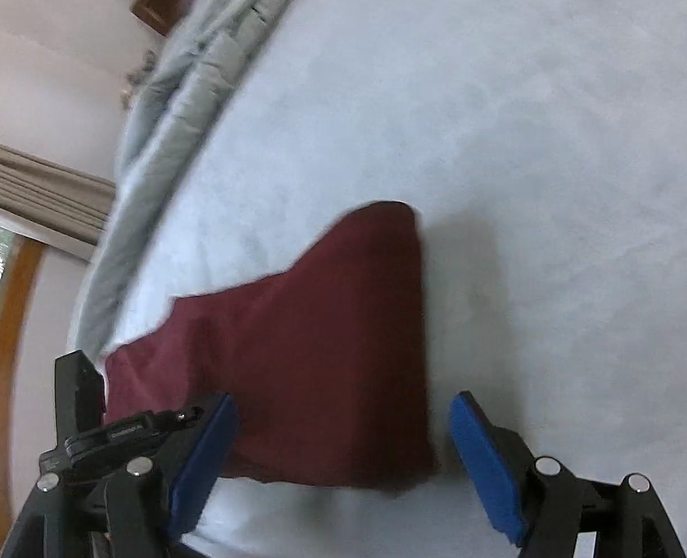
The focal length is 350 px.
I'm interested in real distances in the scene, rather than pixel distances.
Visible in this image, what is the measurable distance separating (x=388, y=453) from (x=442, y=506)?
47mm

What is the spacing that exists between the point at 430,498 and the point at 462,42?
374 millimetres

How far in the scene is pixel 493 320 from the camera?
0.167 metres

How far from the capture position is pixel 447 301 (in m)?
0.191

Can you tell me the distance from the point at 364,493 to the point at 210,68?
974 mm

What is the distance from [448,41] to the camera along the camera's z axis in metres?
0.287

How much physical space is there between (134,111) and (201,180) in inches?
23.33

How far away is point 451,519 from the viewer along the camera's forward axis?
0.458 feet

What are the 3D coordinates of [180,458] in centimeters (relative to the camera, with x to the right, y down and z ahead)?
(-4.1, 4.4, 7.3)

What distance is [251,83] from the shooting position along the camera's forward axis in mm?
711

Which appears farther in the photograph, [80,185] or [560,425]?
[80,185]

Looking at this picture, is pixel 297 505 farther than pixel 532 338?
Yes

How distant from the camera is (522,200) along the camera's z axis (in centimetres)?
17.9

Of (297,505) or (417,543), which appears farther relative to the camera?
(297,505)

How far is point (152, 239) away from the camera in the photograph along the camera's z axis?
781 millimetres

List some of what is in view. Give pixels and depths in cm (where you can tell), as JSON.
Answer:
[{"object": "pale blue quilt", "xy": [195, 69], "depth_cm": 78.4}, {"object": "pants", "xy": [320, 369]}]

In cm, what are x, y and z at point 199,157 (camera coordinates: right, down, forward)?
(-34.1, -29.7, 75.3)

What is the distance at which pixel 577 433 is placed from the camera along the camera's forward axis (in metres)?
0.116
